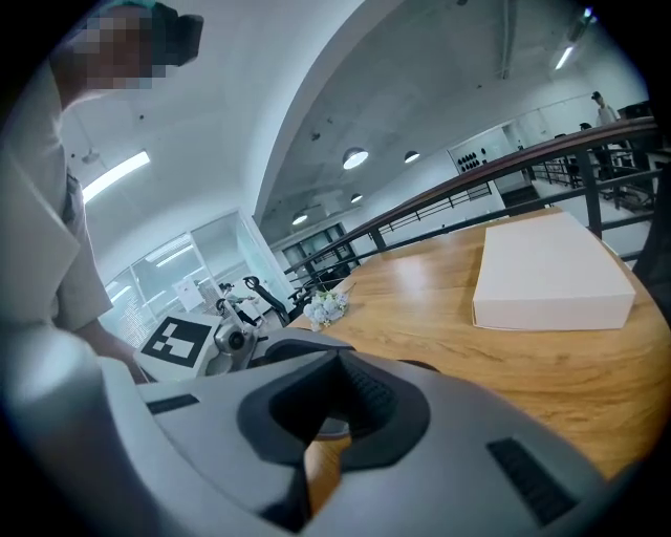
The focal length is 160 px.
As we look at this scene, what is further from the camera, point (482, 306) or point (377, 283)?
point (377, 283)

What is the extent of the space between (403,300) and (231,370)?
1.293 feet

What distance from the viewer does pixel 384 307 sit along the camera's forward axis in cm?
42.2

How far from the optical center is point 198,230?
2.05 m

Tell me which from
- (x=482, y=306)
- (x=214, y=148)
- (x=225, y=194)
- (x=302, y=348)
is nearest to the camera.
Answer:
(x=302, y=348)

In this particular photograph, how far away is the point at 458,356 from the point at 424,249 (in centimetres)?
56.5

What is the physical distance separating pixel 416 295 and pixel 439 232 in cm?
60.5

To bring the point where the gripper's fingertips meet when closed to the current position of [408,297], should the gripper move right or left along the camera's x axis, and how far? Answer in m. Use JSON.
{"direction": "right", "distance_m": 0.195}

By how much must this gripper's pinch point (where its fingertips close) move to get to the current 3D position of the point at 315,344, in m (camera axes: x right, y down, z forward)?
(-0.017, 0.023, 0.053)

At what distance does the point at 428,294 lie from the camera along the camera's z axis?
36.3cm

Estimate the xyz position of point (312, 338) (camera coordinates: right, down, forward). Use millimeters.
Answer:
(-28, 72, 168)

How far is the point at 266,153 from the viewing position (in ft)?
4.58

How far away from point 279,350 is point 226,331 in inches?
2.26

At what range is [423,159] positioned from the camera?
408.3 centimetres

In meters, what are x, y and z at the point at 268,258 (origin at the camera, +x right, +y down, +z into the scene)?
(-1.188, -0.256, 2.592)

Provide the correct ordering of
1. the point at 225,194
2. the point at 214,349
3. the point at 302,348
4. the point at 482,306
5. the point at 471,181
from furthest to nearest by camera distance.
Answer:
1. the point at 225,194
2. the point at 471,181
3. the point at 482,306
4. the point at 302,348
5. the point at 214,349

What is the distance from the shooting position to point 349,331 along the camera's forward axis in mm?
402

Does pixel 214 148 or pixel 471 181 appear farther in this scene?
pixel 214 148

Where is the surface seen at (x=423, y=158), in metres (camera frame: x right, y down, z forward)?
(2.724, -3.675, 4.073)

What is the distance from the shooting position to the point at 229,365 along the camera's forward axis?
114 millimetres

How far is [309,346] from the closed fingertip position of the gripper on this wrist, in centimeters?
6.2

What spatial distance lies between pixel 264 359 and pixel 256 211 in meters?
2.90

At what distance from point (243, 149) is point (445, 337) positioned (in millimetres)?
2810

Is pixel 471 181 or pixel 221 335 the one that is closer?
pixel 221 335

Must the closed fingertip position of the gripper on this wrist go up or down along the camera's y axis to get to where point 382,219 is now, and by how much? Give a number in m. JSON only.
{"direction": "up", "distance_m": 0.405}

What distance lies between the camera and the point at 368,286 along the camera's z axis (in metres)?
0.61

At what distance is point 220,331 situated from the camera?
12.8 cm
